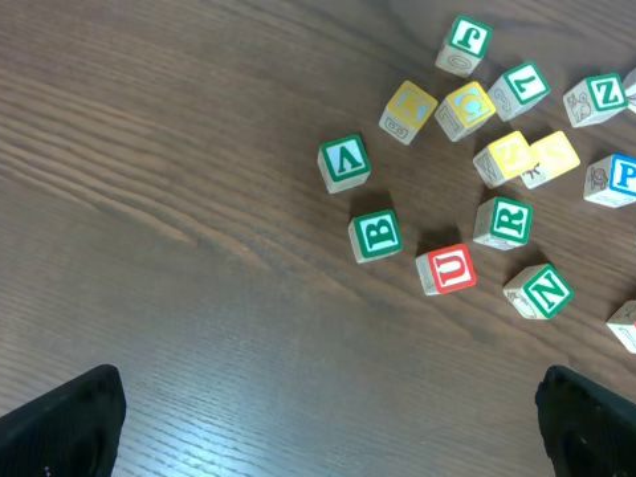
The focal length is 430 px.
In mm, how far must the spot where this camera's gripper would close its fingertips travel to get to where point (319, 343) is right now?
226

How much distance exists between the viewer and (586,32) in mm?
373

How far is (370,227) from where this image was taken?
30.2 cm

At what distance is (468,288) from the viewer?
1.081ft

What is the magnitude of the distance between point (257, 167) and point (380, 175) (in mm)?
97

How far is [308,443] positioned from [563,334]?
0.694ft

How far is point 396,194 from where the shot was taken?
339 mm

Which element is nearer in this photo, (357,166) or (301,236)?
(357,166)

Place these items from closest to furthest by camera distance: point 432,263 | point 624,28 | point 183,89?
point 432,263
point 183,89
point 624,28

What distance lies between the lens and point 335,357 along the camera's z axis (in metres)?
0.316

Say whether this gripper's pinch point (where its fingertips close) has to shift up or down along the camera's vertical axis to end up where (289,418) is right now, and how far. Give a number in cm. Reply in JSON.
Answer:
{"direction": "down", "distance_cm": 9.4}

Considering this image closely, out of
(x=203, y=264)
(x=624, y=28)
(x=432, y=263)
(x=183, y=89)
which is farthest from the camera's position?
(x=624, y=28)

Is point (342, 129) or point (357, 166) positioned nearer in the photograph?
point (357, 166)

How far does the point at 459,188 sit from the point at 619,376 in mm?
191

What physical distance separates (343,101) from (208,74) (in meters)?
0.110

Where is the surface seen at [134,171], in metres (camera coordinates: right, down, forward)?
(-0.139, -0.051, 0.330)

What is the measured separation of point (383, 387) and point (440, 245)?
4.55 inches

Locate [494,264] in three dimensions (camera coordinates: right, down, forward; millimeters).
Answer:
(139, 20, 334)

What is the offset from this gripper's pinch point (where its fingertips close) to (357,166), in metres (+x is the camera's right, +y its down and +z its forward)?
(0.027, -0.086, 0.213)

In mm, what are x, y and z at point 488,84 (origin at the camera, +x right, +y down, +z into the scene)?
(144, -130, 359)

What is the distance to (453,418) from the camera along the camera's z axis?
31.3 centimetres

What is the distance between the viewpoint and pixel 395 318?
0.323m

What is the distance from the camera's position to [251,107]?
1.128 ft

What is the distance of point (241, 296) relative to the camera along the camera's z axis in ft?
1.047

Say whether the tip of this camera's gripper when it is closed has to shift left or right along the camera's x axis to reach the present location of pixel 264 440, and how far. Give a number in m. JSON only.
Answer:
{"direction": "left", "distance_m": 0.039}

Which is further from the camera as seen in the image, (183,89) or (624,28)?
(624,28)

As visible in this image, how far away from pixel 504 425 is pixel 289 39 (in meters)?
0.347
